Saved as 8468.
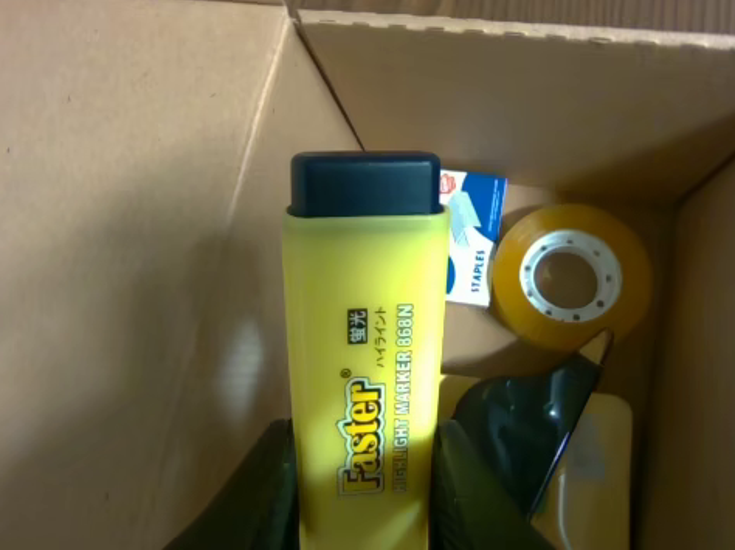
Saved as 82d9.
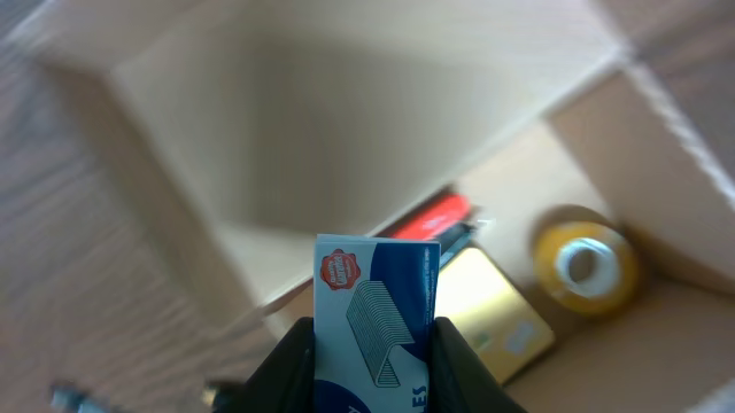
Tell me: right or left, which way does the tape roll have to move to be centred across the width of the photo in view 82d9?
left
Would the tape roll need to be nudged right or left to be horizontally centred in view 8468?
left
